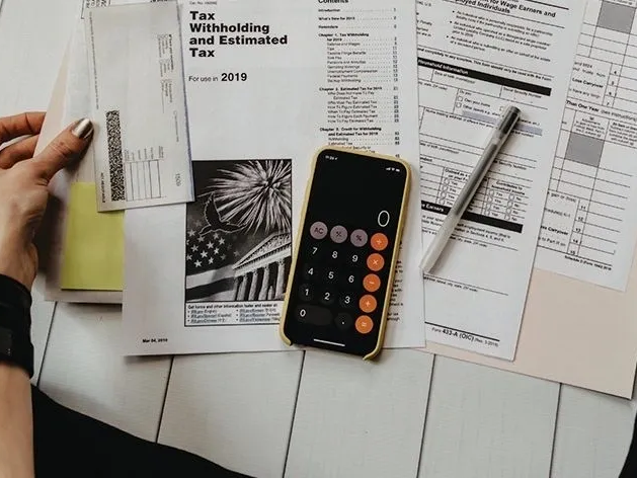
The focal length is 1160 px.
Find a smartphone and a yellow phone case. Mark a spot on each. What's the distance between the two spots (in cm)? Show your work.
Smartphone: pixel (346, 252), depth ≈ 84.1 cm
Yellow phone case: pixel (392, 258), depth ≈ 84.2 cm
Offset in the image plane ≈ 3.3 cm
Depth offset = 84.2 - 84.1 = 0.1 cm
Total distance = √(offset in the image plane² + depth offset²) = √(3.3² + 0.1²) = 3.3 cm
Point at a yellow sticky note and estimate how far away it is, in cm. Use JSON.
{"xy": [92, 244], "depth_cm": 84.1}
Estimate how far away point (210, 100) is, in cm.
85.6
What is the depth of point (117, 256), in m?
0.84
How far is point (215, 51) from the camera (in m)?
0.86
